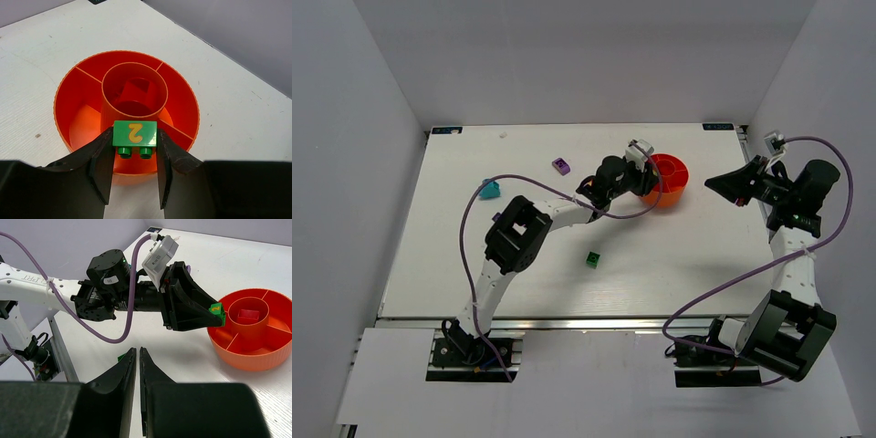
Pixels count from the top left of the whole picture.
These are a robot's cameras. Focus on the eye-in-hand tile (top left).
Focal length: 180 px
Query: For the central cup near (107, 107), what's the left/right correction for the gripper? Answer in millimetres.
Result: 25 millimetres to the left
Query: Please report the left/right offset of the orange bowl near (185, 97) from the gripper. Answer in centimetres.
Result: 5.7 centimetres to the right
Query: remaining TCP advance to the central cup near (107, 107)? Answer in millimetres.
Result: 19 millimetres
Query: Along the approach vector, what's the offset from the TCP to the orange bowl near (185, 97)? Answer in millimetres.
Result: 70 millimetres
